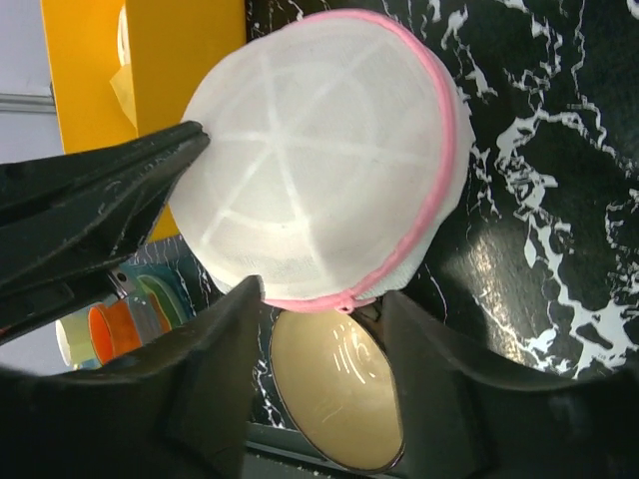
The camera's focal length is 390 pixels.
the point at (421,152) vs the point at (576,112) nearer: The point at (421,152)
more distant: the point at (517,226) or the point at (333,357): The point at (333,357)
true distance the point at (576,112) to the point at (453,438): 8 inches
